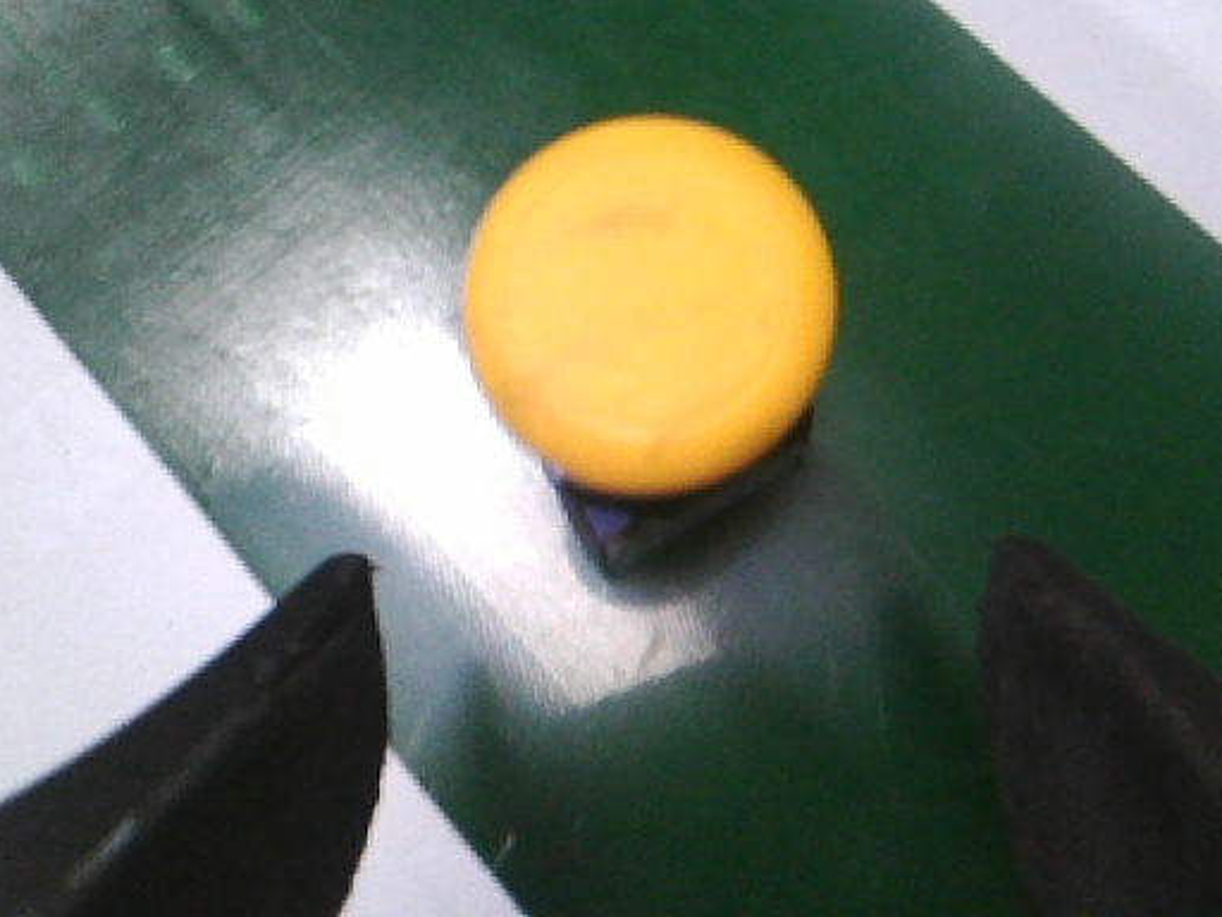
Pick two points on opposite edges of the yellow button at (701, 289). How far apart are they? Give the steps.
Actual size ≈ 4.0 cm
Endpoints: (498, 411), (820, 219)
Size in the image = sqrt((820 - 498)^2 + (411 - 219)^2) = 375 px
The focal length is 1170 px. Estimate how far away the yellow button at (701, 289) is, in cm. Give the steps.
Depth = focal length * actual size / size in the image = 1170 * 4.0 / 375 = 12.5 cm
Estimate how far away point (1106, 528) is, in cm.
18.4
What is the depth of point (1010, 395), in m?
0.190
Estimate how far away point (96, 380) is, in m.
0.193
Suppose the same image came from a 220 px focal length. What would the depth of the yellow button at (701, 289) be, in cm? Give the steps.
Depth = focal length * actual size / size in the image = 220 * 4.0 / 375 = 2.3 cm
